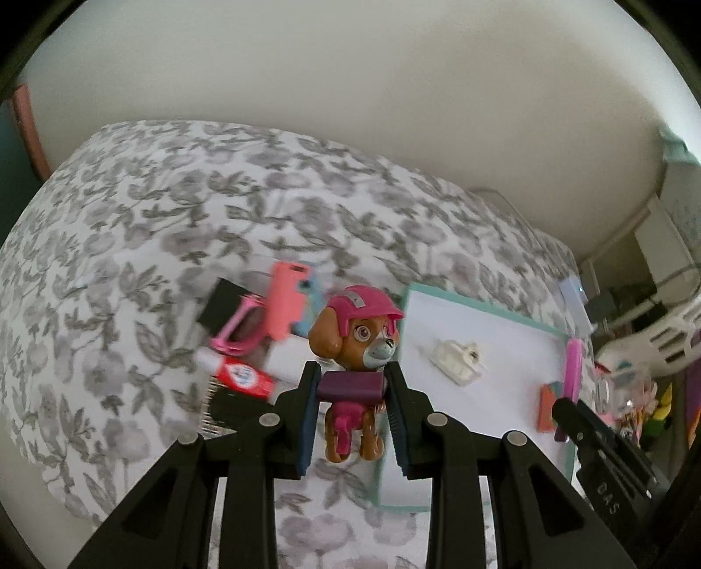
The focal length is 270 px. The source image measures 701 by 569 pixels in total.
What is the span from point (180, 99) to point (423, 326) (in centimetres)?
67.6

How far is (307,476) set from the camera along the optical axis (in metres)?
0.209

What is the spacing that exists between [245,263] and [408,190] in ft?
0.921

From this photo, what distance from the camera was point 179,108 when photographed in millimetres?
403

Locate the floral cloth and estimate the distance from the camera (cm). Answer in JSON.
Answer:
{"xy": [154, 209], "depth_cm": 29.9}

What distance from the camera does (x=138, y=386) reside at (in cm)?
20.4

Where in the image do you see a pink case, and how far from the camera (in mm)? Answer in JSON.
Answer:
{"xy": [285, 302], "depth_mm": 228}

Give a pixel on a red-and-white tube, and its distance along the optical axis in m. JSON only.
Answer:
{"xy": [241, 376], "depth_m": 0.211}

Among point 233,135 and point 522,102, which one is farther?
point 233,135

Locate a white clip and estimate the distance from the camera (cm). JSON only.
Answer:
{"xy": [457, 357], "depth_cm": 25.3}

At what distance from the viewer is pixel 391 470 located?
0.223 m

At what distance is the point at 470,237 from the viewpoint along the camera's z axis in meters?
0.388

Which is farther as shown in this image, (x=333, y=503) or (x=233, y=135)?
(x=233, y=135)

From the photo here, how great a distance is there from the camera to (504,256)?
0.389 m

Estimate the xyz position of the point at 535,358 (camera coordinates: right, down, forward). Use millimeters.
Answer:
(267, 83, 313)

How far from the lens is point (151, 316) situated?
23.9cm

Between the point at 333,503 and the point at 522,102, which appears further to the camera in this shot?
the point at 522,102

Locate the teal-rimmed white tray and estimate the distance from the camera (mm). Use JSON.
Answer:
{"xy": [504, 324], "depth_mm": 320}

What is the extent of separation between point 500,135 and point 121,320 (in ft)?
2.114

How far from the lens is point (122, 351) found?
21.3 cm

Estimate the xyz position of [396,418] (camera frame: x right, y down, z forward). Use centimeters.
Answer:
(1.6, 4.1, 8.7)

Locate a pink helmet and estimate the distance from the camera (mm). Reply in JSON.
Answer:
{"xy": [359, 303], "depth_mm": 121}

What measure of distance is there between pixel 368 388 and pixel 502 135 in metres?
0.507
